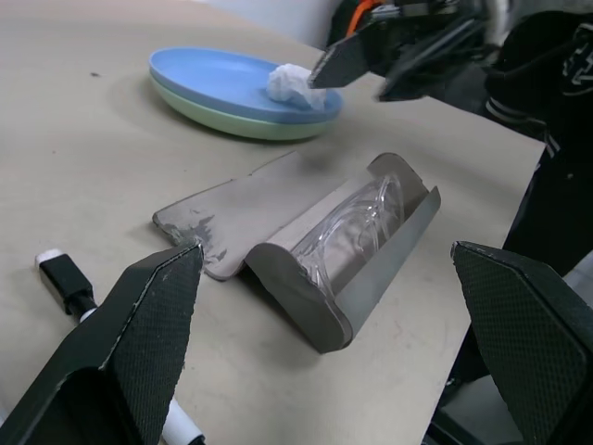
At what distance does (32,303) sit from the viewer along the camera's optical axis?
13.2 centimetres

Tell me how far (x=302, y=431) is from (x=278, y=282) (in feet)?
0.199

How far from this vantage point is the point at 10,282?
137 mm

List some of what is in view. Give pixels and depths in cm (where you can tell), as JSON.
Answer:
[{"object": "glasses", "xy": [357, 228]}, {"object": "crumpled white tissue", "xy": [292, 84], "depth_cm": 32.4}]

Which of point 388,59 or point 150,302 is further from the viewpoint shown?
point 388,59

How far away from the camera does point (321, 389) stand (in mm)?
137

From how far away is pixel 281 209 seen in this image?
22.6 cm

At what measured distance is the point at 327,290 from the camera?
0.512 feet

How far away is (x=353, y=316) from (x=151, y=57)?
26.7cm

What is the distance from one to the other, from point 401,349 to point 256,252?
79 millimetres

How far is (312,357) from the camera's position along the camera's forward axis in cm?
14.7

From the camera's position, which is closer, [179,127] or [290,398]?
[290,398]

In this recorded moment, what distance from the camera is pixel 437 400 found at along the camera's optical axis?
0.149 m

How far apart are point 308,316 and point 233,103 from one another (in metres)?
0.172

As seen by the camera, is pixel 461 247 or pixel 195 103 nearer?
pixel 461 247

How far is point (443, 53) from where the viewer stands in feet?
0.667

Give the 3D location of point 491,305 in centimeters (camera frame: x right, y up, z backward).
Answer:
(4.4, -1.8, -8.2)

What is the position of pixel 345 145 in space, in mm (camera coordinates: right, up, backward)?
(43, 73, -332)
